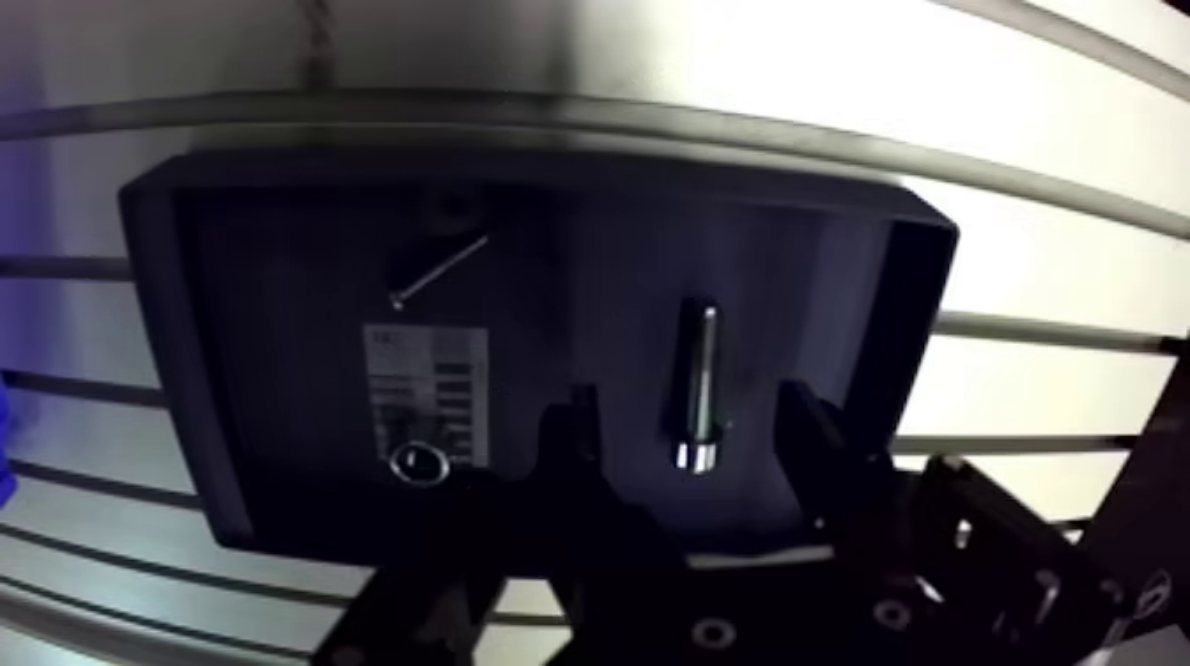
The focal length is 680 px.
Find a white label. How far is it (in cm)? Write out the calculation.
Position in the image: (427, 381)
Edge pixels: (369, 395), (486, 394)
Apparent size = √((486 - 369)² + (395 - 394)²) = 117 px
Physical size ≈ 3.6 cm
Distance = focal length × physical size / apparent size = 680 × 3.6 / 117 = 20.9 cm
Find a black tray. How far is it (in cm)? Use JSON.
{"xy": [167, 355], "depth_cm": 16.2}
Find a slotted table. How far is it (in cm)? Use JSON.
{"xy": [1027, 215], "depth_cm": 17.6}
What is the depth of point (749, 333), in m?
0.19
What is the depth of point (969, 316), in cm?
19.9
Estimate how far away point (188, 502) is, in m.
0.24
